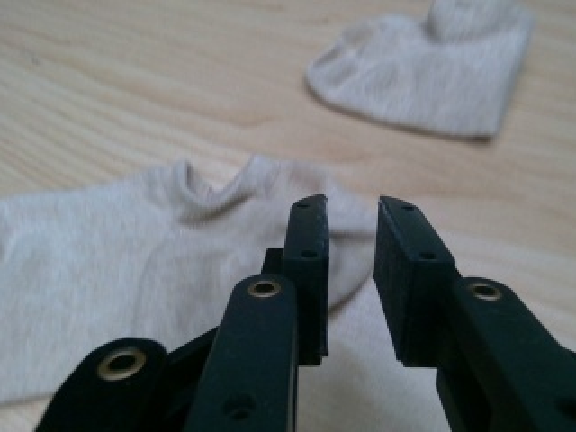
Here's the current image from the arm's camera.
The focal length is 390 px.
[request] How far is point 76,200 from me, looking through this camera?
[A] 16.5 cm [B] 29.1 cm
[reply] A
[request] Need the farther of point 274,314 and point 288,80 from the camera.
[A] point 288,80 [B] point 274,314
[reply] A
[request] depth from camera for point 204,170
[A] 17.3 cm [B] 37.7 cm [C] 82.0 cm [D] 8.0 cm
[reply] A
[request] What's the distance from my viewpoint to point 35,63?
[A] 43.2 cm [B] 22.0 cm [C] 5.7 cm [D] 11.2 cm
[reply] B
[request] How far away from the viewer does point 413,299 sit?
[A] 7.3 cm [B] 3.8 cm [C] 2.0 cm [D] 13.9 cm
[reply] A
[request] From the camera, how far is point 418,189?
[A] 10.3 cm [B] 16.4 cm
[reply] B
